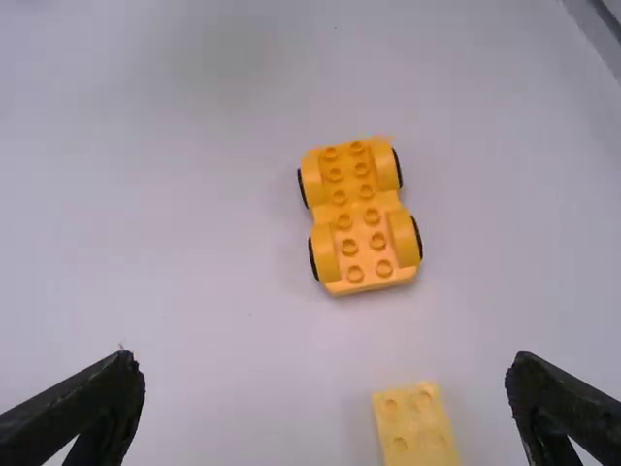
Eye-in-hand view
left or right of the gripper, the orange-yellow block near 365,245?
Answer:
right
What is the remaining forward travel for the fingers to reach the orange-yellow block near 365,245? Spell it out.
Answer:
five inches
